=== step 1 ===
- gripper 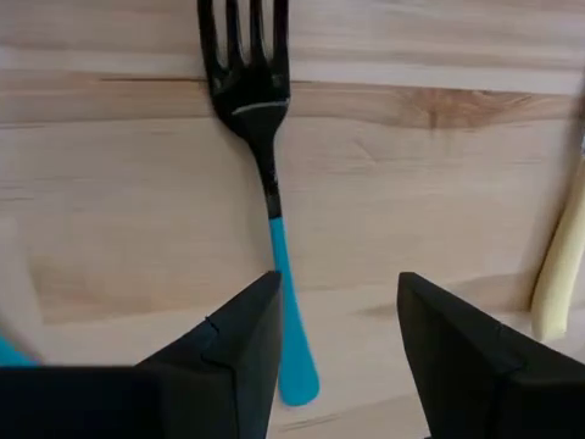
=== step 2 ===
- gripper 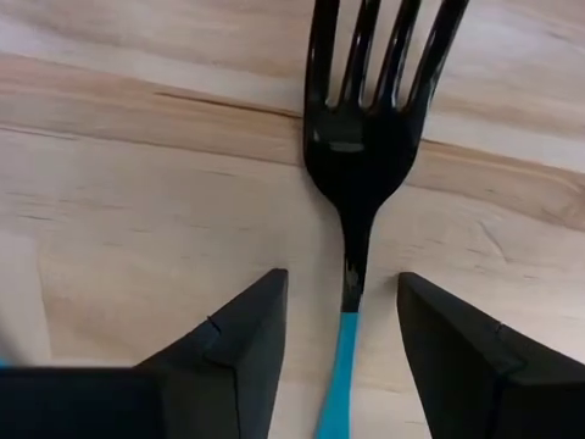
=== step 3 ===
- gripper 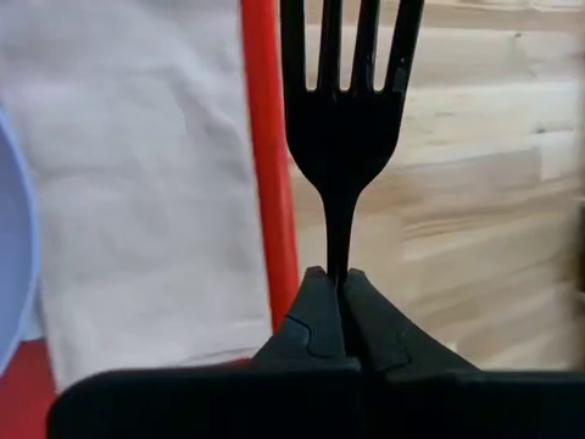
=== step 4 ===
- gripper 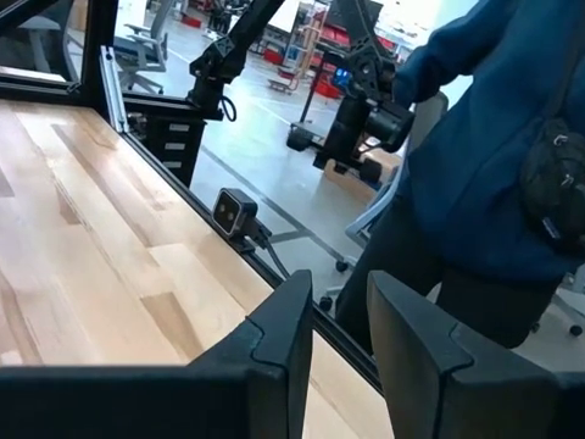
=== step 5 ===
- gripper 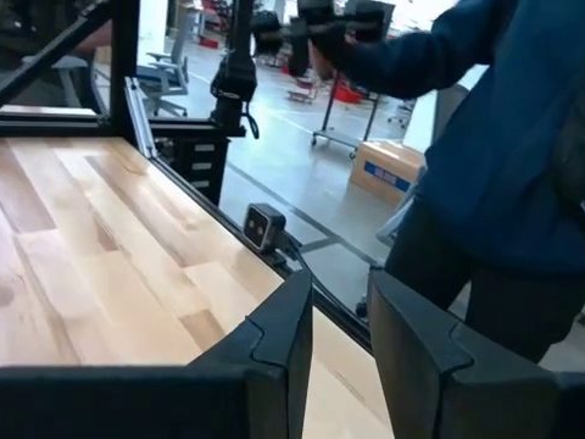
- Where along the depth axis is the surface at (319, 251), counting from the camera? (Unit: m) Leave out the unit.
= 2.066
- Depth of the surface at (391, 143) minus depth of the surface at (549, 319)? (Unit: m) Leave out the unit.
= 2.490
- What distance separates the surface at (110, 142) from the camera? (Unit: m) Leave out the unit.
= 0.730
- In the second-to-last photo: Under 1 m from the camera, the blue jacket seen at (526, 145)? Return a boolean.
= True
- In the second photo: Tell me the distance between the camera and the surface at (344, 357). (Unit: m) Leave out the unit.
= 0.124
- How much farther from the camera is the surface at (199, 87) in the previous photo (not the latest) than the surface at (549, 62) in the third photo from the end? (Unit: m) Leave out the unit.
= 0.503
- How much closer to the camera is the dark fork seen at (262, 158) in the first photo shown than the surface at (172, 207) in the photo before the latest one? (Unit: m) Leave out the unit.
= 0.375
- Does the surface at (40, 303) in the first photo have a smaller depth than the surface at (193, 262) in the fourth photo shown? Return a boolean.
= True
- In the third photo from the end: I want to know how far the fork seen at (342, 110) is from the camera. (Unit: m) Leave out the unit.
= 0.092
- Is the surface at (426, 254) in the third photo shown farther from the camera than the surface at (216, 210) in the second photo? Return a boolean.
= True
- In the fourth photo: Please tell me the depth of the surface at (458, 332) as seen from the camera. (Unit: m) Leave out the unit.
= 0.069
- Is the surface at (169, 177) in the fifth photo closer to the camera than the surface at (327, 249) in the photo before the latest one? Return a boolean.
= True
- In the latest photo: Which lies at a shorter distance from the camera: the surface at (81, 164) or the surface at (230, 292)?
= surface at (230, 292)
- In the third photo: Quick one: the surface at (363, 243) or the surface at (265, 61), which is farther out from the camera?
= surface at (363, 243)
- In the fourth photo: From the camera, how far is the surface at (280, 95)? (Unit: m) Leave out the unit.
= 4.527
